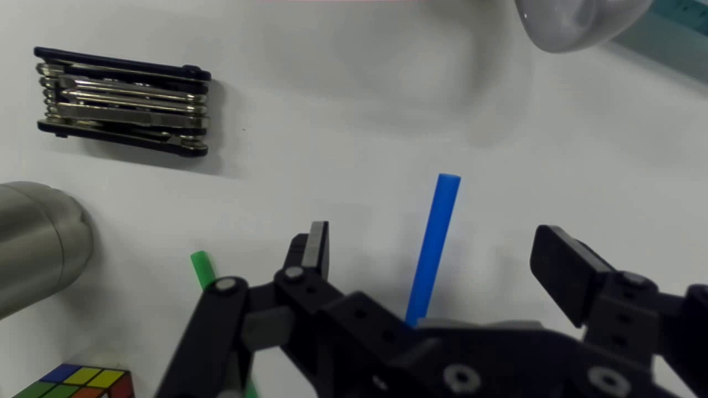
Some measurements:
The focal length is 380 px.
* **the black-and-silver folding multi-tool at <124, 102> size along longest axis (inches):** 3
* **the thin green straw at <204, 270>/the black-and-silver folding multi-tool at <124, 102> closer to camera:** black-and-silver folding multi-tool
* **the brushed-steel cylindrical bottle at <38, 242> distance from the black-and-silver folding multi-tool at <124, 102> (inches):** 4
